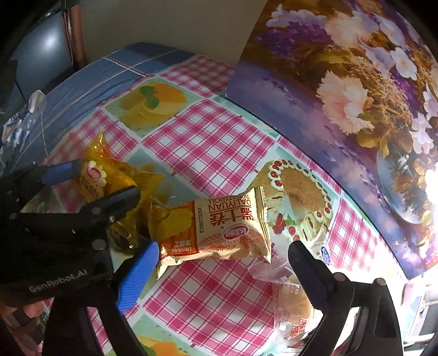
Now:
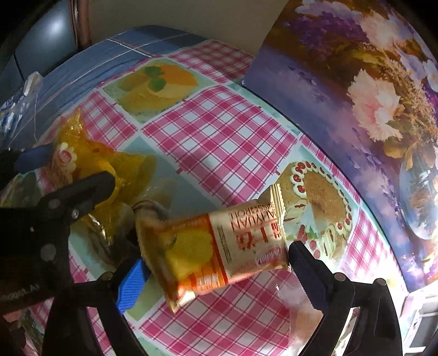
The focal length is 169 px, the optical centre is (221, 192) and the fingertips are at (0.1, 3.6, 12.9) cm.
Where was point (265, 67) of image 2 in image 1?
[243, 79]
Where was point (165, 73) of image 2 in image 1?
[158, 92]
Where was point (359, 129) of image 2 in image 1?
[331, 126]
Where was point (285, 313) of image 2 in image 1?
[270, 292]
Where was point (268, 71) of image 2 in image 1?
[245, 82]
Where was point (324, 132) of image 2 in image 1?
[299, 133]
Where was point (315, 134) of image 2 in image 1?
[292, 135]
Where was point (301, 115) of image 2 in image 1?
[278, 119]
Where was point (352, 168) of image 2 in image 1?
[329, 161]
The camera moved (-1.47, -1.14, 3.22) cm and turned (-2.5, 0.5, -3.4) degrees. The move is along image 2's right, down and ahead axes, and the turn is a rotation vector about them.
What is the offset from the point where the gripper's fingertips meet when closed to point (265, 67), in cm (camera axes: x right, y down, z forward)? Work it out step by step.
Match in image 1: (243, 79)
Lens distortion: too large to triangulate
Depth: about 16.1 cm
Right of the camera: about 5.4 cm
Down from the camera: about -15.4 cm
From the fingertips = (right, down, depth) - fingertips = (5.4, -15.4, 16.1) - (0.1, 3.6, 12.9) = (5.3, -19.0, 3.2) cm
Between the fingers? no
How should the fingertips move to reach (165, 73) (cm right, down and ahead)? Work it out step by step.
Match in image 1: (158, 92)
Lens distortion: too large to triangulate
Depth: about 18.0 cm
Right of the camera: about -7.7 cm
Down from the camera: about -16.4 cm
From the fingertips = (right, down, depth) - fingertips = (-7.7, -16.4, 18.0) - (0.1, 3.6, 12.9) = (-7.8, -20.0, 5.1) cm
Between the fingers? no
